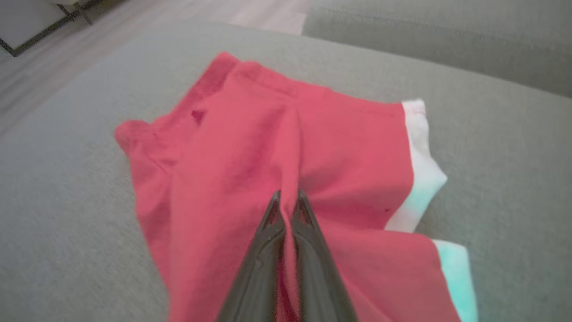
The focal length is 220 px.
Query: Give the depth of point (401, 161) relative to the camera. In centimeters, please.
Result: 14
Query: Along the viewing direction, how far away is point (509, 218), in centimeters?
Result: 12
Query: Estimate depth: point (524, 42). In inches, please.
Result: 10
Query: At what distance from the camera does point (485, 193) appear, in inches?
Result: 5
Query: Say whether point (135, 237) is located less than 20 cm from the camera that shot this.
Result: yes
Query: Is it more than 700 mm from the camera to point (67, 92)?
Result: no
